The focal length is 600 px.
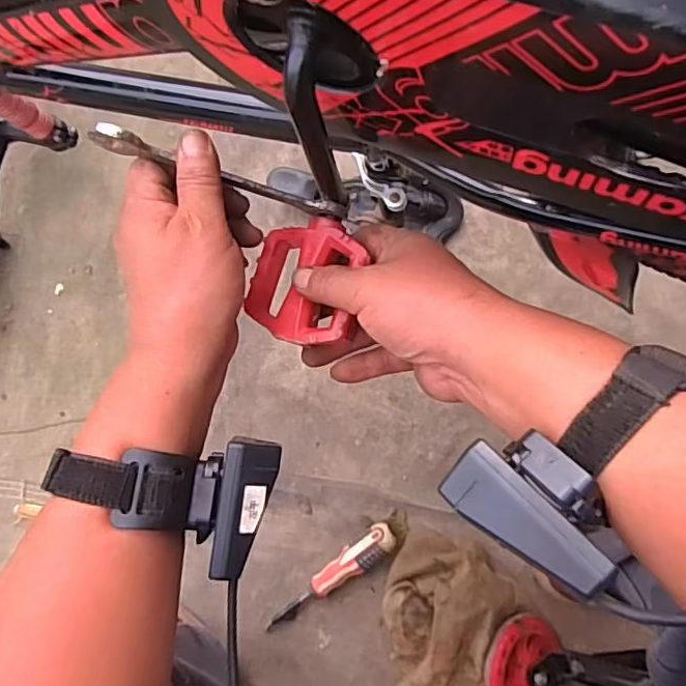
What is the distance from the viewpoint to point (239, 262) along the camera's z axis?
0.33m

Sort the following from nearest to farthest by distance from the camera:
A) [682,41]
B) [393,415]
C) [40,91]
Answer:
[682,41], [40,91], [393,415]

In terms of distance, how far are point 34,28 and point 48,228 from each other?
1.402 feet

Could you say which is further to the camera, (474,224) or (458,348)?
(474,224)

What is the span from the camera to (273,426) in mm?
752

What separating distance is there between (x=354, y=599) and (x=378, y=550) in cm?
7.5

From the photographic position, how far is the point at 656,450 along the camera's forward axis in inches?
8.97

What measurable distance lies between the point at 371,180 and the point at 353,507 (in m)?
0.40

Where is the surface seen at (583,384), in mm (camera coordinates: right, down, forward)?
(99, 17, 249)

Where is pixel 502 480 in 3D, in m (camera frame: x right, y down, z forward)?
(0.065, 0.055, 0.249)

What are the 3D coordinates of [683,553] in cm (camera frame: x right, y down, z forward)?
(12.1, 7.4, 22.1)

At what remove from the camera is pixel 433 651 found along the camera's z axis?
0.63m

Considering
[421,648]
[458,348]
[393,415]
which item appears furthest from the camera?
[393,415]

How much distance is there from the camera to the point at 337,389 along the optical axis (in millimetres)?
734

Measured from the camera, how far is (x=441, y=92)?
261mm

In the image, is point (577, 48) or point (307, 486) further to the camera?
point (307, 486)

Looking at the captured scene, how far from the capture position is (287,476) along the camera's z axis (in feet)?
2.47

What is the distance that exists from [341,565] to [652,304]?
1.525 ft

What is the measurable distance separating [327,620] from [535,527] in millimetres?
557

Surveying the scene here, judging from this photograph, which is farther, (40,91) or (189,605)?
(189,605)

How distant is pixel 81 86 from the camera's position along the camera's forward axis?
19.85 inches

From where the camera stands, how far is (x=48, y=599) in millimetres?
261

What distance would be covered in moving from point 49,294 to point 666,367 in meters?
0.75
